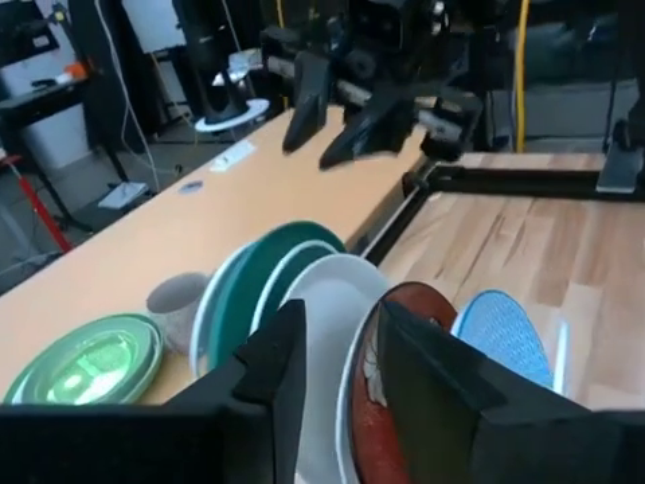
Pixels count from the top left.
- Would you say the grey mug seen at x=176, y=303 sits under 40 inches away from the camera? Answer yes or no.
- yes
- What's the distance from my viewpoint to the surface at x=74, y=207? A rough figure will do. Tell me briefly.
- Maybe 126 inches.
- The surface at x=415, y=354 — depth? A rough figure will do. Answer in a sentence.
- It's 3 inches away.
- Does the gap between the lens and the surface at x=332, y=153 exceed 20 inches? Answer yes or no.
- no
- Does the gap between the lens and the surface at x=481, y=23 exceed 8 inches? Answer yes or no.
- yes
